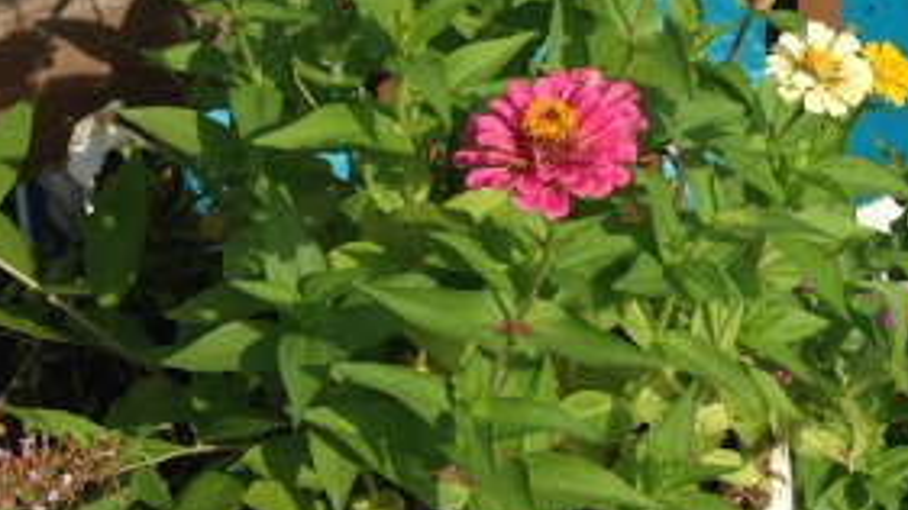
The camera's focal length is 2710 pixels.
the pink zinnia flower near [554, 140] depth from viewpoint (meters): 1.19
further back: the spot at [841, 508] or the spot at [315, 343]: spot at [841, 508]
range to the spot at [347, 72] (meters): 1.35
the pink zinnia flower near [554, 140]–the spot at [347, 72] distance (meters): 0.19
